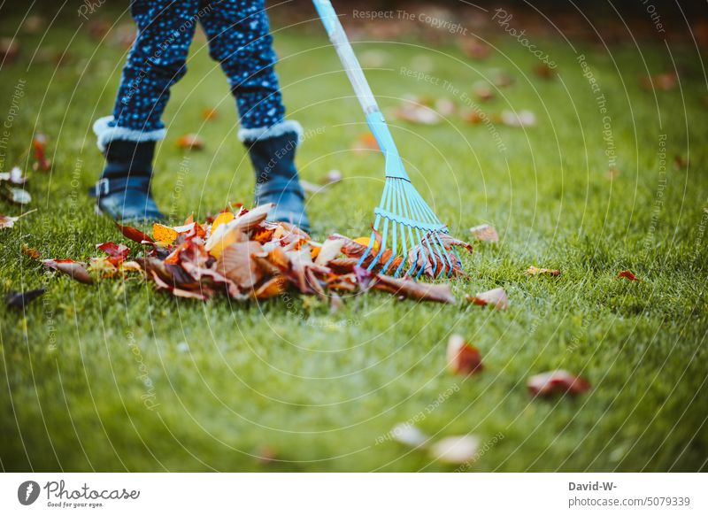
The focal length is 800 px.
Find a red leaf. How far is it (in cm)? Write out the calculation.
Pixel: (557, 383)
Edges: (527, 384), (589, 384)
Size in the image = 589 − 527 = 62 px
True size ≈ 8.3 cm
Depth = focal length × true size ÷ size in the image = 800 × 8.3 ÷ 62 = 107.1 cm
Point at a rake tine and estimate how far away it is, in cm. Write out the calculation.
Pixel: (427, 237)
Edges: (418, 198), (434, 276)
Size in the image = √((434 − 418)² + (276 − 198)²) = 80 px
True size ≈ 13.2 cm
Depth = focal length × true size ÷ size in the image = 800 × 13.2 ÷ 80 = 132.0 cm
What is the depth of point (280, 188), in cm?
149.2
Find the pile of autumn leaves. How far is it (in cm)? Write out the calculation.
Pixel: (258, 261)
Edges: (42, 261), (460, 272)
Size in the image = √((460 − 42)² + (272 − 261)²) = 418 px
True size ≈ 62.9 cm
Depth = focal length × true size ÷ size in the image = 800 × 62.9 ÷ 418 = 120.4 cm
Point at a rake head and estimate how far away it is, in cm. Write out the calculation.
Pixel: (409, 236)
Edges: (381, 195), (436, 276)
Size in the image = √((436 − 381)² + (276 − 195)²) = 98 px
True size ≈ 15.9 cm
Depth = focal length × true size ÷ size in the image = 800 × 15.9 ÷ 98 = 129.8 cm
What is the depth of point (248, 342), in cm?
110.1
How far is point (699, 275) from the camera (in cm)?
134.2
